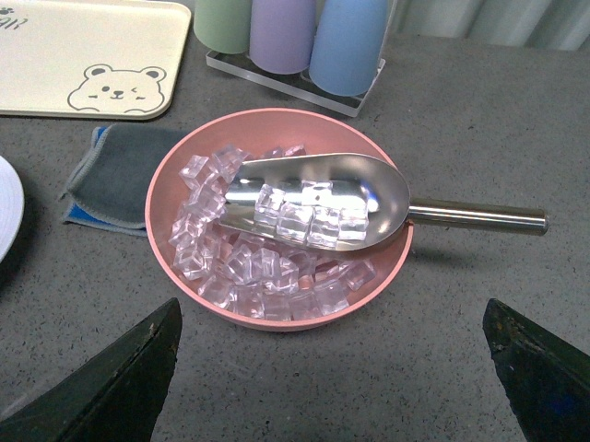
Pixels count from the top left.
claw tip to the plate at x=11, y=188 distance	35.8 centimetres
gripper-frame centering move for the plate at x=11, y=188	left by 26.8 centimetres and down by 6.7 centimetres
